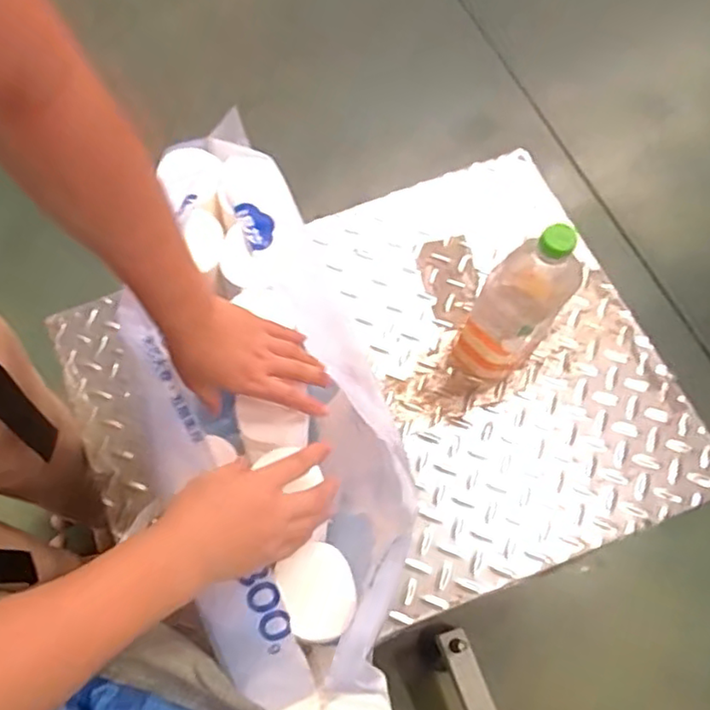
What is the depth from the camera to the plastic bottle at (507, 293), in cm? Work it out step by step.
Edges: (572, 225), (465, 377)
Real span parallel to the image plane ~ 18.8 cm
Span in the image = sqrt((572 - 465)**2 + (377 - 225)**2) = 186 px
Focal length ~ 650 px
Depth = focal length * real span / span in the image = 650 * 18.8 / 186 = 65.7 cm
